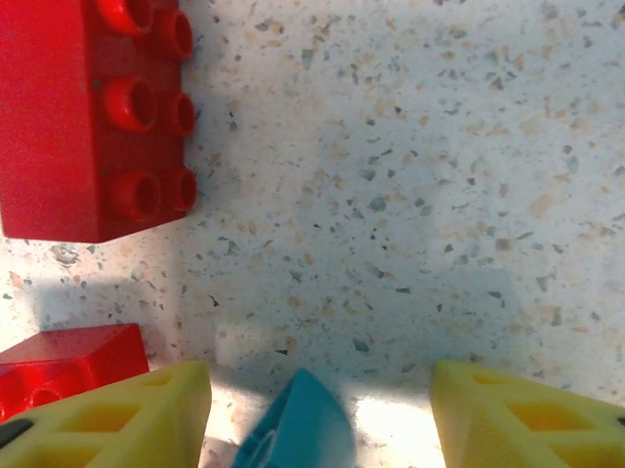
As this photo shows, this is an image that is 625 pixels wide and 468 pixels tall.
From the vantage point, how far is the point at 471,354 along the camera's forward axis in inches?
3.56

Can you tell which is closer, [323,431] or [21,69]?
[21,69]

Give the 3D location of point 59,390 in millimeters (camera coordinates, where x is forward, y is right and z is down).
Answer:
(82, -56, 33)

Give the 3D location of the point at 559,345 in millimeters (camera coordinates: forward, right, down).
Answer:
(87, 56, 25)

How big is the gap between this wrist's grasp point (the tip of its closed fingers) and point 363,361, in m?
0.01

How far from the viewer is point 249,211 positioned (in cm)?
9.2

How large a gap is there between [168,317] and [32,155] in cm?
5.2

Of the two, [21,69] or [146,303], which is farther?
[146,303]

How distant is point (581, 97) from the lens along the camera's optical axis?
77mm

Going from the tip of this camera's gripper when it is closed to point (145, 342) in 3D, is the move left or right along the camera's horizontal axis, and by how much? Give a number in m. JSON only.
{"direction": "left", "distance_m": 0.047}

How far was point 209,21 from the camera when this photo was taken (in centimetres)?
8.5

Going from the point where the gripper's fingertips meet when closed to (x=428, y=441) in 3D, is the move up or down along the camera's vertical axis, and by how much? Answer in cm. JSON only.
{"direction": "down", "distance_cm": 1.7}

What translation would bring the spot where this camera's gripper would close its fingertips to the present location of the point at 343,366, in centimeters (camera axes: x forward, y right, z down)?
(0.3, 0.6, -0.2)

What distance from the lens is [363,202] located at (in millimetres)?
87

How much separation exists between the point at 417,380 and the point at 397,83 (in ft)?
0.23

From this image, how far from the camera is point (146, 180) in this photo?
7.1 cm

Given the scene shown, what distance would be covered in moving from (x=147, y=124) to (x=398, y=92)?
2.01 inches

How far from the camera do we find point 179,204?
0.08 meters

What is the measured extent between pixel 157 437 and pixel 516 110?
0.306 ft

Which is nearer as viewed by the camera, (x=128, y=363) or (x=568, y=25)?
(x=568, y=25)

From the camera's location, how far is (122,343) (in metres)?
0.10

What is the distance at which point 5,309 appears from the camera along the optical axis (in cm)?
10.8

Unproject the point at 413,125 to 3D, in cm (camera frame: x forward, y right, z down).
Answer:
(8.3, 2.2, -2.4)

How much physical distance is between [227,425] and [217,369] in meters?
0.02

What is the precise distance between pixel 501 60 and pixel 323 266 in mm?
58
